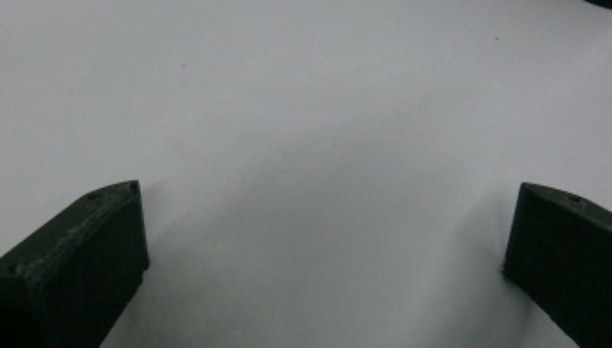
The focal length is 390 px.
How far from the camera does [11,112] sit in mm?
118

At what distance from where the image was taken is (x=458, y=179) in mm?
114

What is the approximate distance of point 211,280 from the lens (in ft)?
0.326

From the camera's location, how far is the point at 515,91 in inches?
5.06

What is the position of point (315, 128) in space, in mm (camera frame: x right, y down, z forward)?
(3, -14, 120)

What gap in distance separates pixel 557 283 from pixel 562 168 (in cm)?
5.4

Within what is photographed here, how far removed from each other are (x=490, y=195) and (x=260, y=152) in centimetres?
6.7

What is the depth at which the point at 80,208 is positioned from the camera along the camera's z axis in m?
0.072

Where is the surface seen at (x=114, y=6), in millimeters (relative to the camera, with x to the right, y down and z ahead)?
(-70, -61, 139)

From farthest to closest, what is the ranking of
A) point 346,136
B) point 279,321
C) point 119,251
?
point 346,136 > point 279,321 > point 119,251

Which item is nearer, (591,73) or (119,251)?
(119,251)

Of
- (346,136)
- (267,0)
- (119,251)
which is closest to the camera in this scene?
(119,251)

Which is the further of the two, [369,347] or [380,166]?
[380,166]

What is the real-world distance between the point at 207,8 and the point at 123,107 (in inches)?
1.92

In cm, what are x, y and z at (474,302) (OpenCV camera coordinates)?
(4.2, 3.2, 10.0)

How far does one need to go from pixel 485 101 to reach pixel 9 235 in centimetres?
14.5

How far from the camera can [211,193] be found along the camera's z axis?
0.109 m

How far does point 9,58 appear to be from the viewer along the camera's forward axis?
0.417 ft

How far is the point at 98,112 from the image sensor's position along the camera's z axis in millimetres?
119

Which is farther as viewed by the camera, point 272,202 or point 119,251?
point 272,202

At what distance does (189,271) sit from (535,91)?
12.0cm

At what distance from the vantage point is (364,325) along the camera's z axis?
0.316 ft

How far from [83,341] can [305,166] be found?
69 mm
